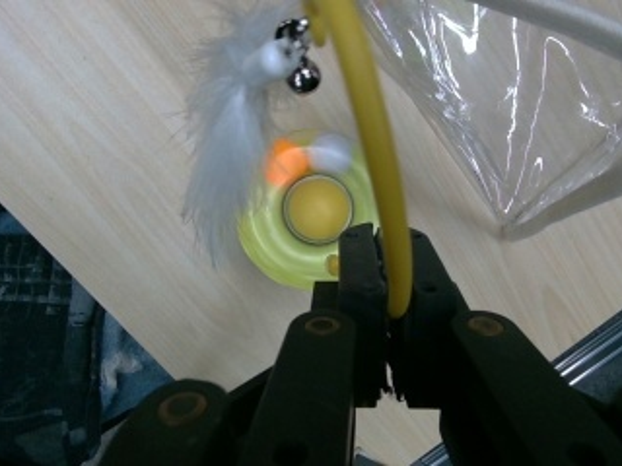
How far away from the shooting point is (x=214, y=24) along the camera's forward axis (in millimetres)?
256

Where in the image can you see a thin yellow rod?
(374, 127)

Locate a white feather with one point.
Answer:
[222,158]

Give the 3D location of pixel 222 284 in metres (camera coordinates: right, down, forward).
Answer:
(-0.059, 0.035, 0.292)

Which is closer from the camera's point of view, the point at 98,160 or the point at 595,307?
the point at 98,160

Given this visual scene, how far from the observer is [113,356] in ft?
1.007

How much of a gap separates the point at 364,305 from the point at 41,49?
10.54 inches

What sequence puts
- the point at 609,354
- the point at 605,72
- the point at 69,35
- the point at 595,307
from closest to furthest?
the point at 69,35 < the point at 605,72 < the point at 595,307 < the point at 609,354

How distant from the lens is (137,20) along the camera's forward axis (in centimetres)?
25.3

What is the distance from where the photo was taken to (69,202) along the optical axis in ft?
0.900

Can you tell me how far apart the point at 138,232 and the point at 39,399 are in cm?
13.5

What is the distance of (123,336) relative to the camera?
310mm

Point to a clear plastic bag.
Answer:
(543, 107)

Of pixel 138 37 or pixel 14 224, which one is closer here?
pixel 138 37

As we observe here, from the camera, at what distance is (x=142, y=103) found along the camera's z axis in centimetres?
26.3

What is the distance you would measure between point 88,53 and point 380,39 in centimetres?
17.4

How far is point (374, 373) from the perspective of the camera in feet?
0.265

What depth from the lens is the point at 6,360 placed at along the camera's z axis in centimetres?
29.2

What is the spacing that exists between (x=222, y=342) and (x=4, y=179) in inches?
6.62

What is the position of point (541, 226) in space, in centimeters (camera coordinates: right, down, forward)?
(12.4, -0.4, 21.8)

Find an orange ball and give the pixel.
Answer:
(317, 206)
